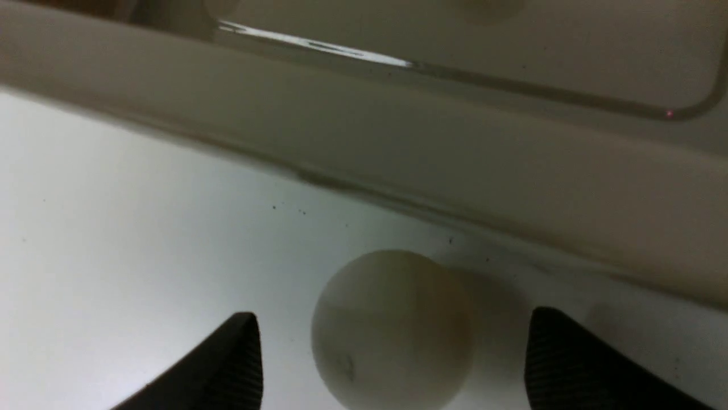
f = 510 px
### Could you estimate how far the point at (x=104, y=200) is from the camera, in mm? No need to be exact.
183

### Find out if the point at (x=664, y=369) is farther than 200 millimetres from the camera
No.

### I'm checking: the point at (x=276, y=282) further than 70 millimetres from the camera?
Yes.

### between the point at (x=25, y=255) and the point at (x=583, y=53) which is further from camera
point at (x=25, y=255)

### How far back from the lens is the point at (x=385, y=45), in mm? No need to be exact.
172

